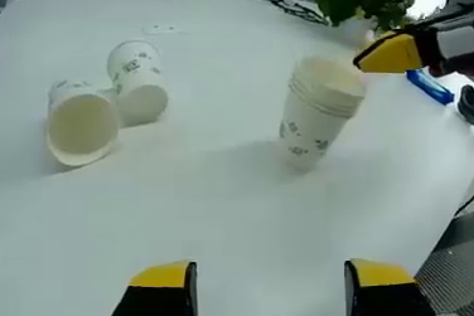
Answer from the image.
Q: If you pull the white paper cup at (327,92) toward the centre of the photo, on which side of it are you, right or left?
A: left
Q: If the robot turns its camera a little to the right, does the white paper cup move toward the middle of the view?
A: yes
